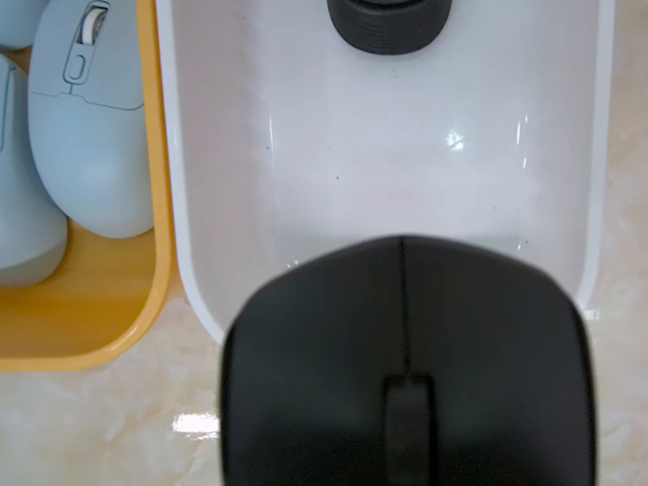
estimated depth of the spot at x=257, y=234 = 0.245m
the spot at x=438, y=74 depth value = 0.219m
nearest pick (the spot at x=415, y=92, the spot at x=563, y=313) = the spot at x=563, y=313
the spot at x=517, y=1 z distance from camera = 0.205m
